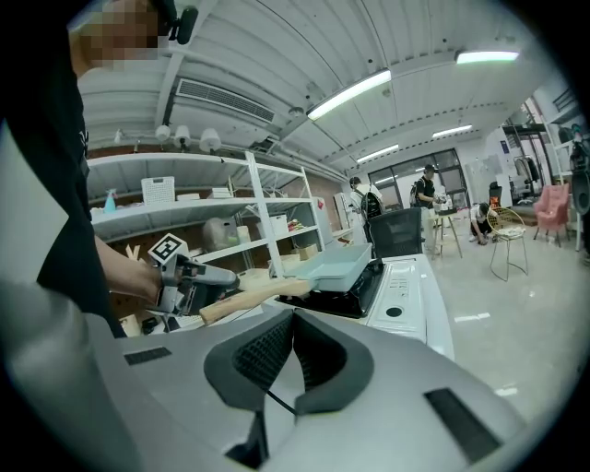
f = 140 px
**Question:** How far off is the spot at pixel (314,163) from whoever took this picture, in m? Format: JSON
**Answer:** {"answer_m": 3.12}

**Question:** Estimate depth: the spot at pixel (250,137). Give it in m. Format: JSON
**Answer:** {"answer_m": 1.75}

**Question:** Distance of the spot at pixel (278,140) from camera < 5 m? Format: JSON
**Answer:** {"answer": true}

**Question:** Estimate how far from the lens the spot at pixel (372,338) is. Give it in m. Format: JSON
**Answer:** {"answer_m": 0.06}

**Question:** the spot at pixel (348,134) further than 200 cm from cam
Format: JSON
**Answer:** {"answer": true}

